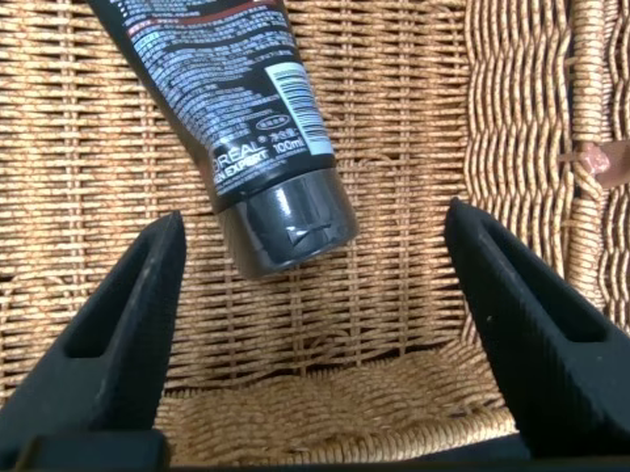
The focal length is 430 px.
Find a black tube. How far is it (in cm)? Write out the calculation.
Pixel: (223, 106)
Edges: (181, 141), (305, 71)
Apparent span = sqrt((305 - 181)^2 + (141 - 71)^2) = 142 px
Real span: about 4.9 cm
Depth = focal length * real span / apparent span = 430 * 4.9 / 142 = 14.8 cm
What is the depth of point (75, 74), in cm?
15.8
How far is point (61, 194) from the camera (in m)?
0.159
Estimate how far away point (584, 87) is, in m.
0.153
